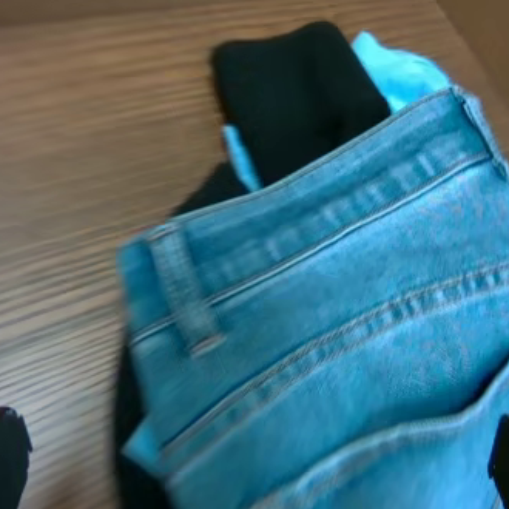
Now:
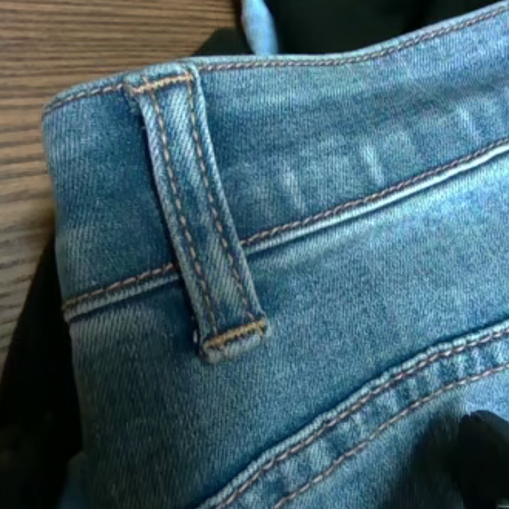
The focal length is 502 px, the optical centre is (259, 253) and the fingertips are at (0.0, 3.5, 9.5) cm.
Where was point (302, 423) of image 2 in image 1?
[240, 384]
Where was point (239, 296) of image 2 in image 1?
[203, 326]
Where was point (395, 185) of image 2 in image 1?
[286, 259]
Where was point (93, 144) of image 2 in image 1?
[134, 267]
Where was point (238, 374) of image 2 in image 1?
[206, 362]
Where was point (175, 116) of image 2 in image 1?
[168, 248]
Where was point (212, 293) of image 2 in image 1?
[189, 327]
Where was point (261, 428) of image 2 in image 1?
[221, 386]
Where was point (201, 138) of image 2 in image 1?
[183, 254]
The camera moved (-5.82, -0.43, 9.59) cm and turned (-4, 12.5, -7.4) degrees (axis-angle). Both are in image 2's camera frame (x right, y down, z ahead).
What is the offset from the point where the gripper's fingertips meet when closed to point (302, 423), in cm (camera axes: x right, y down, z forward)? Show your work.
Same point in image 1: (240, 384)
Lens distortion: small
With the camera's turn undone = (240, 384) rotated by (4, -12.5, 7.4) degrees = (114, 340)
Shift in x = 114 - 302 = -188 px
Pixels from centre = 114 - 259 = -145 px
Depth = (focal length * move right - pixels from centre * move ahead) / shift = (502 * (-5.82) - (-145) * 9.59) / (-188) = (-2921.64 - (-1390.55)) / (-188) = -1531.09 / (-188) = 8.1 cm
Right of the camera = (x - centre x) * depth / focal length = (302 - 259) * 8.1 / 502 = 0.7 cm
Down from the camera = (y - centre y) * depth / focal length = (423 - 253) * 8.1 / 502 = 2.7 cm
Offset = (right, down, depth) - fingertips = (0.7, 2.7, 8.1) - (0.0, 3.5, 9.5) = (0.7, -0.8, -1.4) cm
If I closed now, would that point be between the fingertips? maybe
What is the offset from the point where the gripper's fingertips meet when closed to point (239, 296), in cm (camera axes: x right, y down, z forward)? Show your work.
Same point in image 1: (203, 326)
Lens distortion: small
With the camera's turn undone = (203, 326) rotated by (4, -12.5, 7.4) degrees = (81, 278)
Shift in x = 81 - 239 = -158 px
Pixels from centre = 81 - 259 = -178 px
Depth = (focal length * move right - pixels from centre * move ahead) / shift = (502 * (-5.82) - (-178) * 9.59) / (-158) = (-2921.64 - (-1707.02)) / (-158) = -1214.62 / (-158) = 7.7 cm
Right of the camera = (x - centre x) * depth / focal length = (239 - 259) * 7.7 / 502 = -0.3 cm
Down from the camera = (y - centre y) * depth / focal length = (296 - 253) * 7.7 / 502 = 0.7 cm
Offset = (right, down, depth) - fingertips = (-0.3, 0.7, 7.7) - (0.0, 3.5, 9.5) = (-0.3, -2.8, -1.8) cm
If I closed now, would that point be between the fingertips? no
